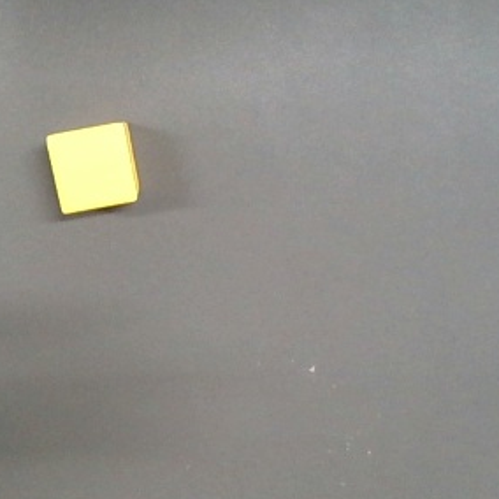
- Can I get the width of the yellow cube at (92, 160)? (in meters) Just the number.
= 0.051
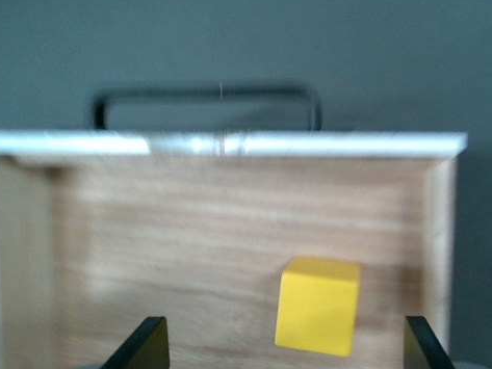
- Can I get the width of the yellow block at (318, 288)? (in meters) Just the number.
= 0.051
